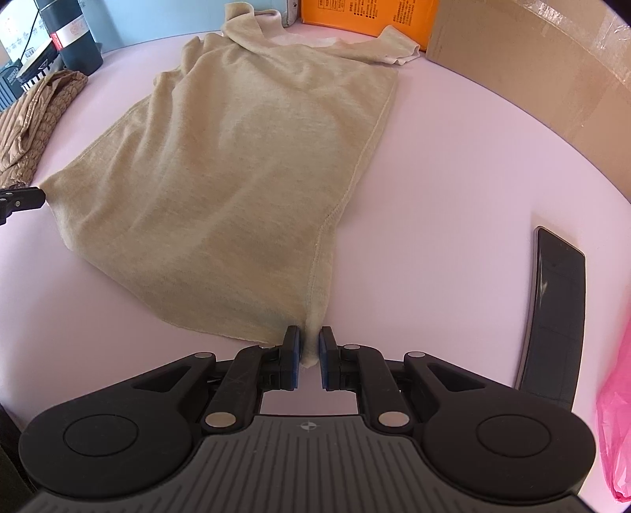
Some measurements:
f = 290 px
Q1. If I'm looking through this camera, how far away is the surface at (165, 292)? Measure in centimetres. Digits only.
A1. 16.0

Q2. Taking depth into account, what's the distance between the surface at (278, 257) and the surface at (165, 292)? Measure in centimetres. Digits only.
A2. 7.2

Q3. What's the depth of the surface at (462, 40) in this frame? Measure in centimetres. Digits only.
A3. 24.8

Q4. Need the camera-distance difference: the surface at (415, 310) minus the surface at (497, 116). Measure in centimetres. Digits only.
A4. -8.7

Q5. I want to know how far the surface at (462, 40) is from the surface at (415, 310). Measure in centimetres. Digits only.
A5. 34.1

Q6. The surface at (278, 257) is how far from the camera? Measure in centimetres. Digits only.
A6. 18.1

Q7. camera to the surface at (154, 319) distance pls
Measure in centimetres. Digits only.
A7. 16.7

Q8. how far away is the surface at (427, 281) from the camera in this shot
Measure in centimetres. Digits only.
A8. 18.6

